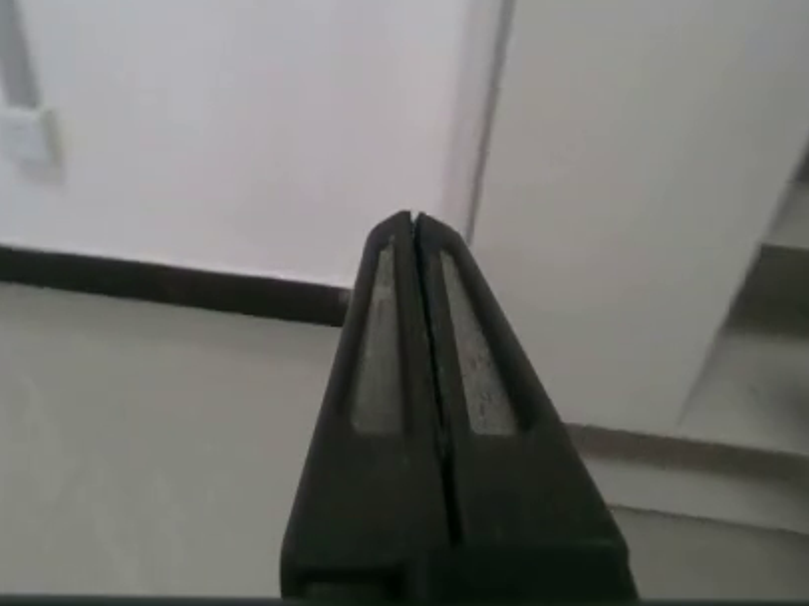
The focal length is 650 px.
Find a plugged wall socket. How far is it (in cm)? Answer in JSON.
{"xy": [24, 124], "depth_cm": 88.3}
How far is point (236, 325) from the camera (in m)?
0.992
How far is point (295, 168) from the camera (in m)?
0.895
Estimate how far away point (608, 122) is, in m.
0.528
